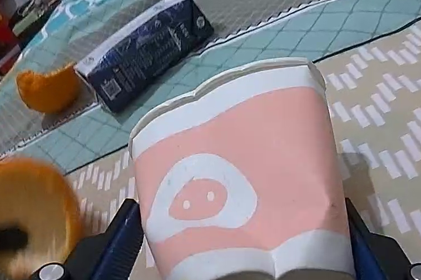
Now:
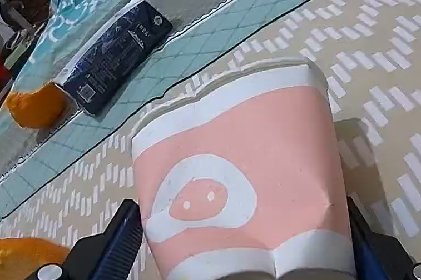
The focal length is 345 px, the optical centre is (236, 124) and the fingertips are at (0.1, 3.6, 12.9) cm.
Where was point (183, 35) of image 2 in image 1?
[227, 44]
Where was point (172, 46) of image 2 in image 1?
[213, 55]
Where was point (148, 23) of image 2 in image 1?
[189, 23]
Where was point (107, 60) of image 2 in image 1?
[140, 57]
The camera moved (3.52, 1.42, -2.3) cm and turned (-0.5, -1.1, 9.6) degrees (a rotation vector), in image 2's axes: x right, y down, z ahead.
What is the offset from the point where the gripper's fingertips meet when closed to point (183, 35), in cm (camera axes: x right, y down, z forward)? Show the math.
Match in image 1: (227, 44)
Lens distortion: small
Corrected for the turn = (227, 44) rotated by (0.5, 1.1, -9.6) degrees = (220, 43)
Parallax in x = 220 - 183 = 37 px
Pixels from centre = 220 - 236 = -16 px
Depth = (focal length * move right - pixels from centre * move ahead) / parallax = (345 * 3.52 - (-16) * (-2.3)) / 37 = (1214.4 - 36.8) / 37 = 1177.6 / 37 = 31.8 cm
Right of the camera: about -5.0 cm
Down from the camera: about -8.5 cm
From the fingertips = (right, down, depth) - fingertips = (-5.0, -8.5, 31.8) - (0.1, 3.6, 12.9) = (-5.1, -12.1, 18.9) cm
Would closing now pinch that exact spot? no
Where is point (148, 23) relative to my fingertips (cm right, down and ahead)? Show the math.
Match in image 1: (189, 23)
Lens distortion: too large to triangulate
Estimated depth: about 31.8 cm
Right of the camera: about -8.6 cm
Down from the camera: about -9.9 cm
From the fingertips = (right, down, depth) - fingertips = (-8.6, -9.9, 31.8) - (0.1, 3.6, 12.9) = (-8.7, -13.5, 18.9) cm
Would closing now pinch that exact spot? no
